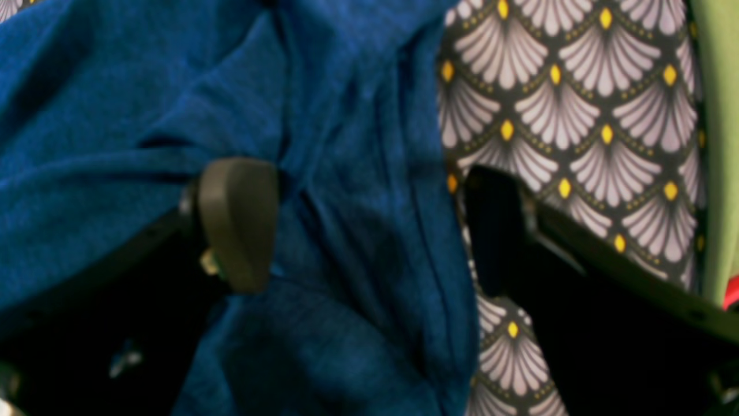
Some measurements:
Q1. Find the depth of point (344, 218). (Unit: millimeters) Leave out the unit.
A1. 114

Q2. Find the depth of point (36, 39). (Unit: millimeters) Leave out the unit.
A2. 88

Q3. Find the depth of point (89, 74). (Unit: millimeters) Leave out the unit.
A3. 98

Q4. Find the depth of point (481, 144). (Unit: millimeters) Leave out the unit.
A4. 112

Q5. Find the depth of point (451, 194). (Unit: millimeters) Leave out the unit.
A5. 116

